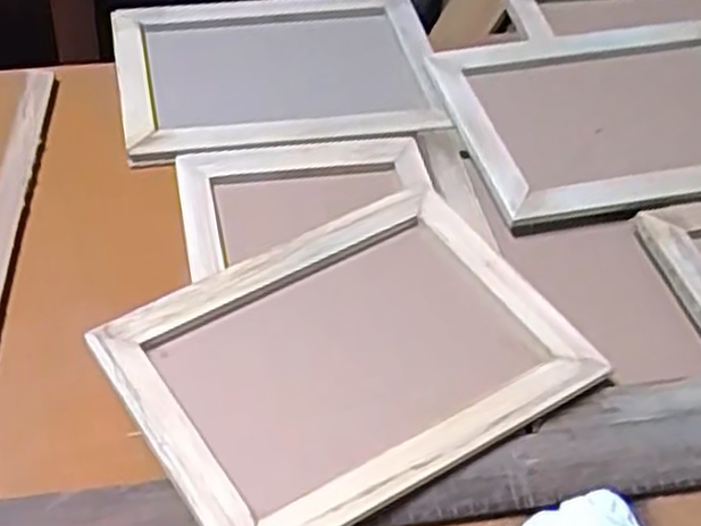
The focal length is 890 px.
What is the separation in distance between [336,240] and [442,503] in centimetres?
21.5

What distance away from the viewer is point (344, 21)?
0.893 m

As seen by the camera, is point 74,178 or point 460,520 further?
point 74,178

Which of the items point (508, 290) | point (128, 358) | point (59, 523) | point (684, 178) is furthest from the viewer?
point (684, 178)

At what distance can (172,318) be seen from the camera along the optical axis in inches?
24.23

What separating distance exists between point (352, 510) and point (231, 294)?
7.27 inches

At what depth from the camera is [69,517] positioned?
517 millimetres

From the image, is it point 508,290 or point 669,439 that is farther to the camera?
point 508,290

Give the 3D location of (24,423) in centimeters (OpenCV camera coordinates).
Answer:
(-22.7, 11.1, 59.4)

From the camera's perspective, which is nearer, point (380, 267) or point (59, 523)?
point (59, 523)

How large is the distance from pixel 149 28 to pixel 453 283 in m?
0.392

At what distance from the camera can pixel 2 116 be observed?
29.50 inches

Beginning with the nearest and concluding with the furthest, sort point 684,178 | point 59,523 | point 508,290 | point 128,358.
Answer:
1. point 59,523
2. point 128,358
3. point 508,290
4. point 684,178

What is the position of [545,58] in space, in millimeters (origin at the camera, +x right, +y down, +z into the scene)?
(175, -185, 850)

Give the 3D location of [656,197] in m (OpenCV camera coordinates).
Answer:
(0.240, -0.051, 0.744)

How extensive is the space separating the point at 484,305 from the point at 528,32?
0.339m

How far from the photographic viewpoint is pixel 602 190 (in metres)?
0.739

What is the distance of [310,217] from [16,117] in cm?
26.9

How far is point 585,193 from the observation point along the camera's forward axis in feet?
2.407

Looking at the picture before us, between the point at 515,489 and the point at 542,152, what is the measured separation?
32.8 cm

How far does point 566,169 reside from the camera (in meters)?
0.783

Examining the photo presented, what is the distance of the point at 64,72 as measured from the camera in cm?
79.5

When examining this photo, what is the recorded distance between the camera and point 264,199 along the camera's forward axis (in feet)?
2.412
